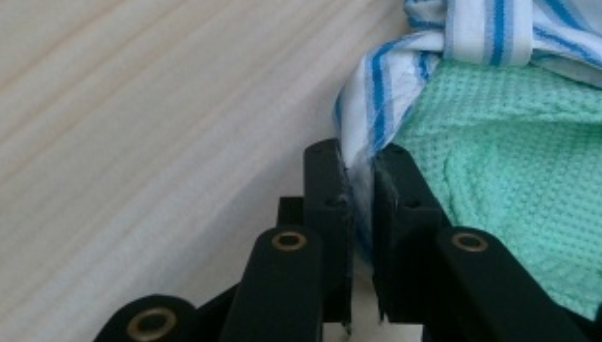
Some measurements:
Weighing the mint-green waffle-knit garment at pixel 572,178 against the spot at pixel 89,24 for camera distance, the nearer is the mint-green waffle-knit garment at pixel 572,178.
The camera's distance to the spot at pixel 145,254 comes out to 114 mm.
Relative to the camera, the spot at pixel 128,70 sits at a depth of 128 mm.
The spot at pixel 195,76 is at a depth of 127 mm.
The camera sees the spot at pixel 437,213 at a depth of 74 mm.
